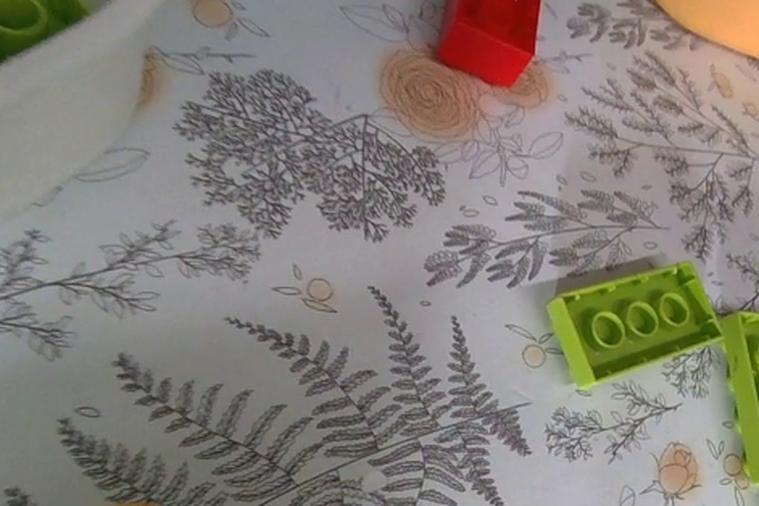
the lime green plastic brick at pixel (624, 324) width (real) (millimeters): 31
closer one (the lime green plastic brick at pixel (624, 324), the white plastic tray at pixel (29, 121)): white plastic tray
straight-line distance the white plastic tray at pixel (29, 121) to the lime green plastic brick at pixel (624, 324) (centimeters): 17.5
